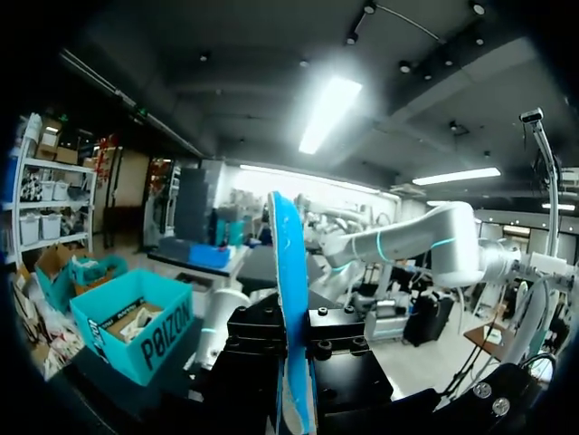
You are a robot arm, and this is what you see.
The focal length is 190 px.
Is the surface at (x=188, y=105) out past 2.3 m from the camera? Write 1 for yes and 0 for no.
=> 1
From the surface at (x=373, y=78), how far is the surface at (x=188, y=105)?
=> Estimated: 3.41 m.
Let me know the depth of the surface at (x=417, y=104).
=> Close to 1.42 m.
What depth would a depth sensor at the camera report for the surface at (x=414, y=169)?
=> Close to 3.66 m.
